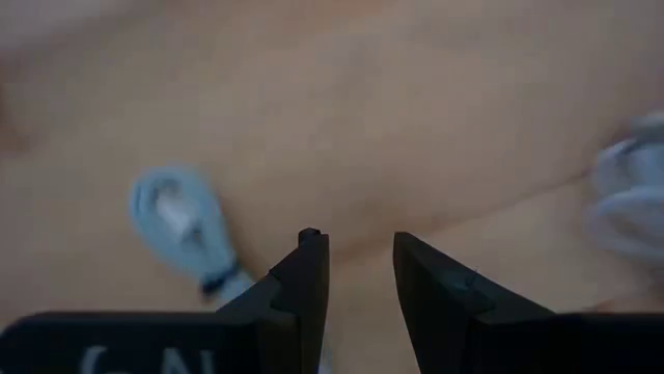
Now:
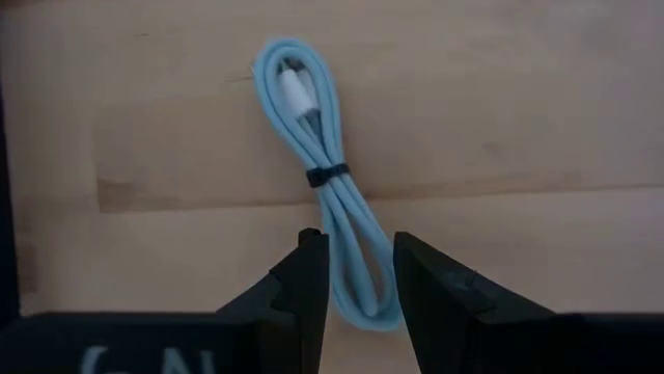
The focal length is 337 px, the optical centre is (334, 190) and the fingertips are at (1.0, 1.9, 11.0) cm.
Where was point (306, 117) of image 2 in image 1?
[189, 235]
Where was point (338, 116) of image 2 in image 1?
[223, 222]
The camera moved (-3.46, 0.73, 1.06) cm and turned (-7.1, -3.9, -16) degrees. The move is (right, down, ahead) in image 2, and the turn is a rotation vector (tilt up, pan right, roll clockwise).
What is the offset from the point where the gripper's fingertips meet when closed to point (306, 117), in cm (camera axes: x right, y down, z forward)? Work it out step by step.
Same point in image 1: (189, 235)
Lens distortion: small
With the camera's turn undone = (189, 235) rotated by (7.1, 3.9, 16) degrees = (215, 156)
Disparity in x = 215 - 306 = -91 px
Pixels from centre = 215 - 334 = -119 px
Depth = (focal length * move right - pixels from centre * move ahead) / disparity = (337 * (-3.46) - (-119) * 1.06) / (-91) = (-1166.02 - (-126.14)) / (-91) = -1039.88 / (-91) = 11.4 cm
Right of the camera = (x - centre x) * depth / focal length = (306 - 334) * 11.4 / 337 = -0.9 cm
Down from the camera = (y - centre y) * depth / focal length = (117 - 190) * 11.4 / 337 = -2.5 cm
From the fingertips = (right, down, depth) - fingertips = (-0.9, -2.5, 11.4) - (1.0, 1.9, 11.0) = (-1.9, -4.4, 0.4) cm
Would closing now pinch that exact spot? no
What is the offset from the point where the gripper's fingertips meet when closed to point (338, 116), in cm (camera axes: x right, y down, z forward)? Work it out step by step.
Same point in image 1: (223, 222)
Lens distortion: small
With the camera's turn undone = (223, 222) rotated by (7.1, 3.9, 16) degrees = (249, 152)
Disparity in x = 249 - 338 = -89 px
Pixels from centre = 249 - 334 = -85 px
Depth = (focal length * move right - pixels from centre * move ahead) / disparity = (337 * (-3.46) - (-85) * 1.06) / (-89) = (-1166.02 - (-90.1)) / (-89) = -1075.92 / (-89) = 12.1 cm
Right of the camera = (x - centre x) * depth / focal length = (338 - 334) * 12.1 / 337 = 0.1 cm
Down from the camera = (y - centre y) * depth / focal length = (116 - 190) * 12.1 / 337 = -2.7 cm
From the fingertips = (right, down, depth) - fingertips = (0.1, -2.7, 12.1) - (1.0, 1.9, 11.0) = (-0.9, -4.6, 1.1) cm
Would closing now pinch that exact spot? no
